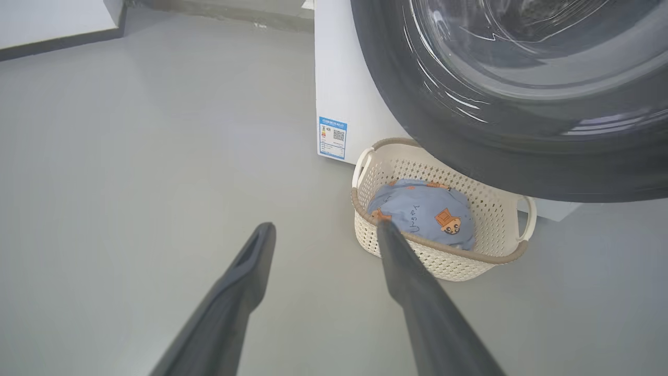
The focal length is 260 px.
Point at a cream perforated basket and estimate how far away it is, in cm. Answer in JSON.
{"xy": [393, 161], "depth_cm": 54.7}
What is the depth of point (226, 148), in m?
0.674
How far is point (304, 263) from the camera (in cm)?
48.5
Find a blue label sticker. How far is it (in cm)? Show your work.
Position in the image: (332, 129)
Edges: (319, 137), (345, 139)
Apparent span = √((345 − 319)² + (139 − 137)²) = 26 px
Actual span ≈ 6.1 cm
Distance = focal length × actual span ÷ apparent span = 260 × 6.1 ÷ 26 = 61.0 cm
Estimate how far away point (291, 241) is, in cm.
51.3
